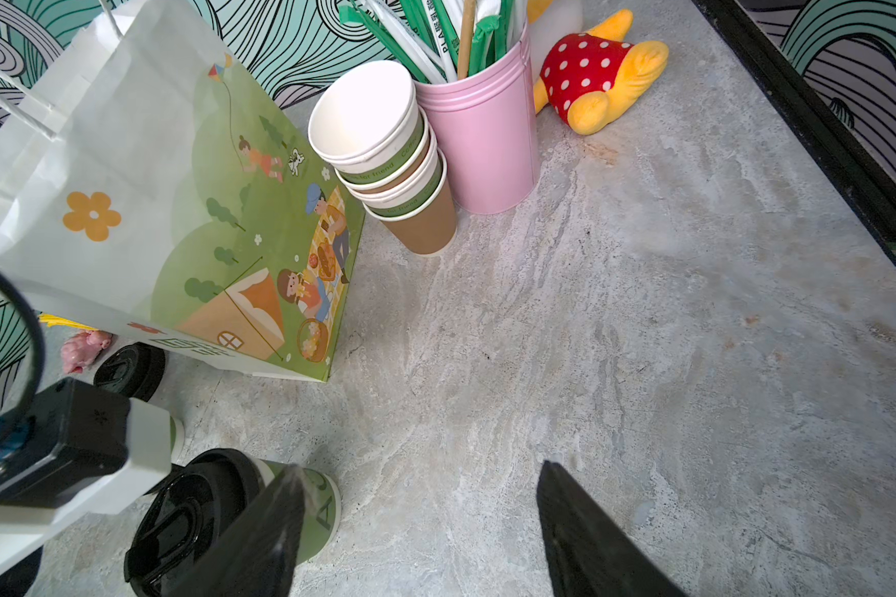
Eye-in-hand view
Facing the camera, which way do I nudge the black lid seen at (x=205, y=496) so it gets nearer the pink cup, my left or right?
left
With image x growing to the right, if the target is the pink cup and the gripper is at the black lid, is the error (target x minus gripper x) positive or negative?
positive
